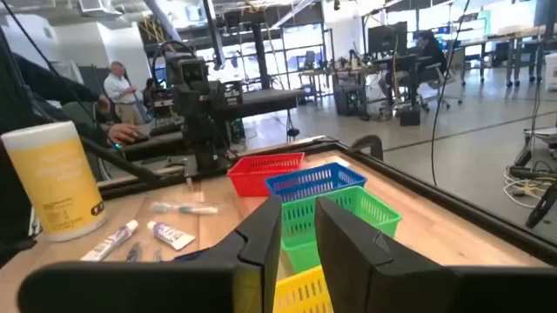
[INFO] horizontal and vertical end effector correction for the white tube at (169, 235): left 19 cm / down 23 cm
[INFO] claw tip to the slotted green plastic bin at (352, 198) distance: 34 cm
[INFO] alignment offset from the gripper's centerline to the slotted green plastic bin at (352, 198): right 11 cm / down 15 cm
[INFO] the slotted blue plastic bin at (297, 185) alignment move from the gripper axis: right 3 cm / down 18 cm
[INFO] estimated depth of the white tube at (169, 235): 47 cm
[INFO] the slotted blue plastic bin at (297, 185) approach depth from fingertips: 39 cm
